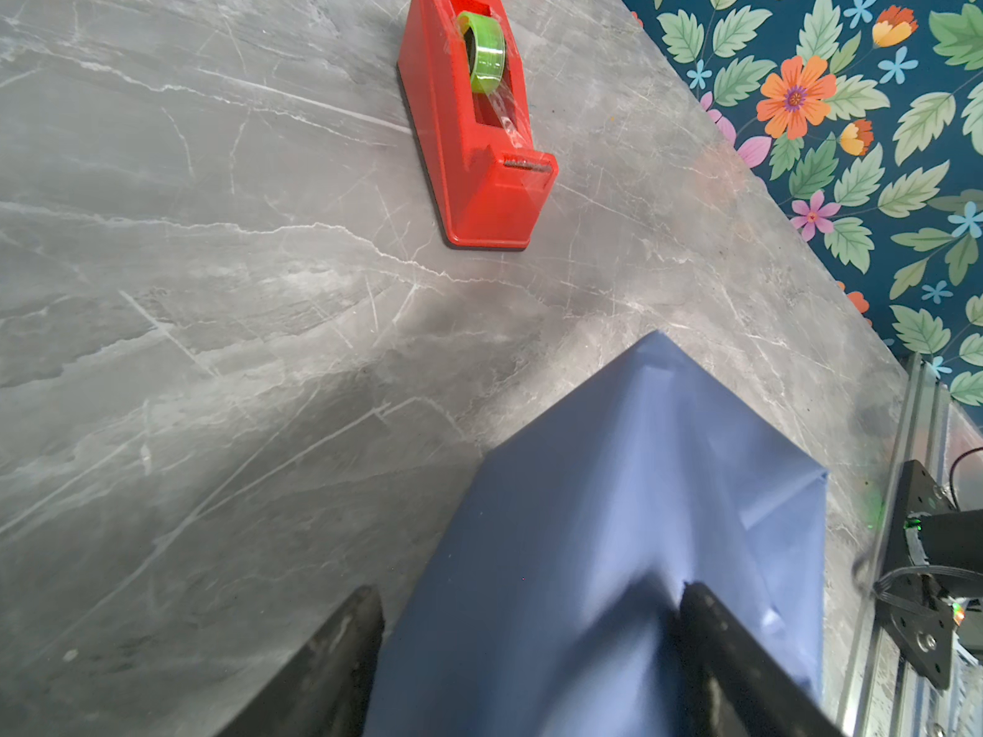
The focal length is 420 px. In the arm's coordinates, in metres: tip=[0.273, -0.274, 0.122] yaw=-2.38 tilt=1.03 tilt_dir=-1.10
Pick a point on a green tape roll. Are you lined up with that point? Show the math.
Green tape roll: pixel (479, 29)
Where the gripper would land, going straight down: (529, 611)
Gap right in the picture ≈ -0.015 m
Gap up in the picture ≈ 0.284 m
Picture right, in the arm's axes = (cos(yaw), sin(yaw)) = (cos(-2.38), sin(-2.38)) = (-0.724, -0.690)
Picture up, in the arm's axes = (-sin(yaw), cos(yaw)) = (0.690, -0.724)
Move = gap right * picture right + gap up * picture up = -0.015 * (-0.724, -0.690) + 0.284 * (0.690, -0.724) = (0.207, -0.195) m
Goal = tip + move = (0.273, -0.274) + (0.207, -0.195) = (0.480, -0.469) m
Distance to move = sqrt(0.207^2 + (-0.195)^2) = 0.284 m
Lined up (within 0.02 m)? 0.284 >= 0.02, so no
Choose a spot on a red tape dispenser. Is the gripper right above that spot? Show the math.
Red tape dispenser: pixel (492, 179)
Where the gripper would land, going straight down: (529, 611)
Gap right in the picture ≈ 0.004 m
Gap up in the picture ≈ 0.198 m
Picture right, in the arm's axes = (cos(yaw), sin(yaw)) = (cos(-2.38), sin(-2.38)) = (-0.724, -0.690)
Picture up, in the arm's axes = (-sin(yaw), cos(yaw)) = (0.690, -0.724)
Move = gap right * picture right + gap up * picture up = 0.004 * (-0.724, -0.690) + 0.198 * (0.690, -0.724) = (0.134, -0.146) m
Goal = tip + move = (0.273, -0.274) + (0.134, -0.146) = (0.407, -0.420) m
Distance to move = sqrt(0.134^2 + (-0.146)^2) = 0.198 m
Lined up (within 0.02 m)? 0.198 >= 0.02, so no
